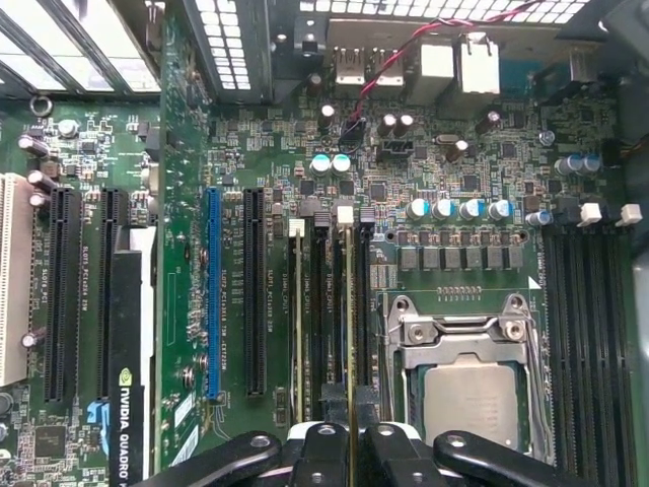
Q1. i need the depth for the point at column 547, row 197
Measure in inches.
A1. 7.8 inches

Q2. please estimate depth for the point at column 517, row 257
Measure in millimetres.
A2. 189 millimetres

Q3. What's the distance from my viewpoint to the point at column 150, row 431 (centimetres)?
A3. 10.9 centimetres

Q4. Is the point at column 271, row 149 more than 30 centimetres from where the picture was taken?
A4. No

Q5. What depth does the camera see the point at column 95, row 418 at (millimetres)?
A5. 157 millimetres

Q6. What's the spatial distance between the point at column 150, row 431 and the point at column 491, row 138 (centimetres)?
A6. 19.0 centimetres

